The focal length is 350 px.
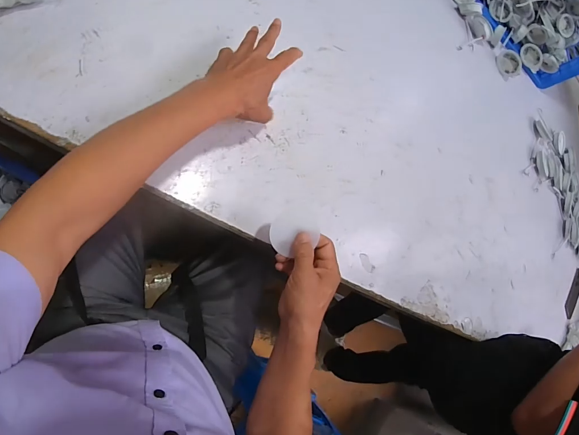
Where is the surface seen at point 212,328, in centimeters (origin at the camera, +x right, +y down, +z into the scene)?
(-11.9, 17.9, 53.2)

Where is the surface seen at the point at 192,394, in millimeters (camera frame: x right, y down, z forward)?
(-100, 196, 340)

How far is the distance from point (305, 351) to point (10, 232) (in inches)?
12.93

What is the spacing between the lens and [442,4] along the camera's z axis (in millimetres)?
690

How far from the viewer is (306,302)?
0.383 meters

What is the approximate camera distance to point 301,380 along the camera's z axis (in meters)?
0.386

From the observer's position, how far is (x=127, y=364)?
305 millimetres

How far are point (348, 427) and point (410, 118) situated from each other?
1.478 m

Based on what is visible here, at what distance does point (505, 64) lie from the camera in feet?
2.468

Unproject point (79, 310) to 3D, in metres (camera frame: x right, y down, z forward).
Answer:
(-0.291, 0.135, 0.417)

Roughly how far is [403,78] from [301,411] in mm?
565

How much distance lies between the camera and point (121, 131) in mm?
270

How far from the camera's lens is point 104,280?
1.580ft

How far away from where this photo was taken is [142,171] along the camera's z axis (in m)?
0.293

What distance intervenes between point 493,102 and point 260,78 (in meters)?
0.668

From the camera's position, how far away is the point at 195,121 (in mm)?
318

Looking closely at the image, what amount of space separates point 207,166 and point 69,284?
272 millimetres
